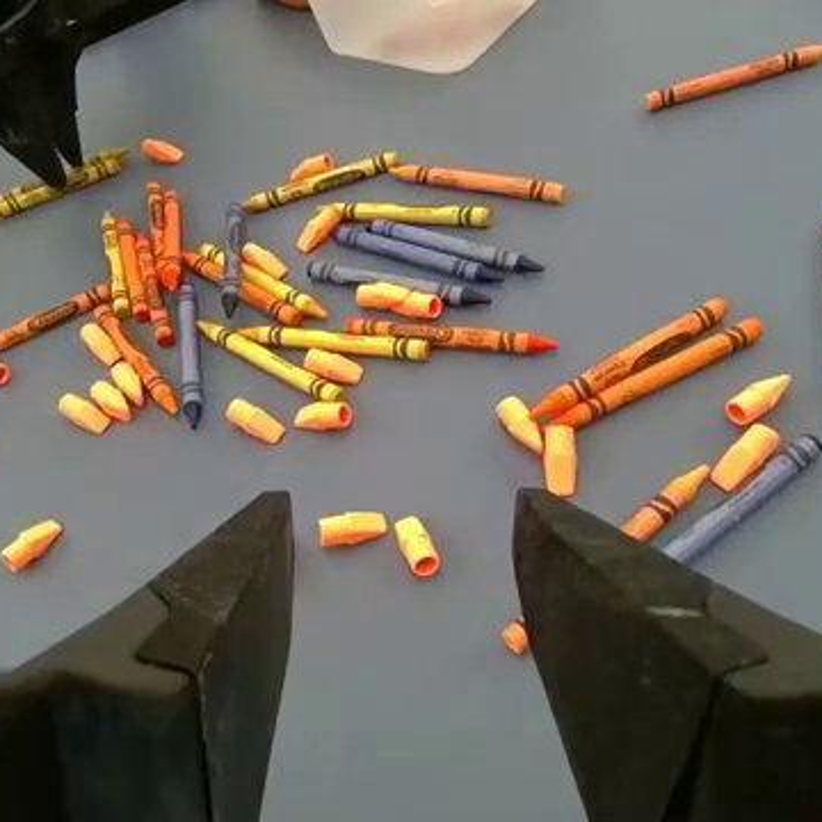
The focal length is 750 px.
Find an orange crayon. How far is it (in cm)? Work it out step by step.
Position in the image: (722, 343)
Endpoints: (560, 423), (761, 326)
Size in the image = √((761 - 560)² + (423 - 326)²) = 223 px
True size ≈ 8.7 cm
Distance from the camera = focal length · true size / size in the image = 750 · 8.7 / 223 = 29.3 cm
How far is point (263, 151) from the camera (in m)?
0.443
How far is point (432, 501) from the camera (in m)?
0.279
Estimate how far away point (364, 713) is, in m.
0.240
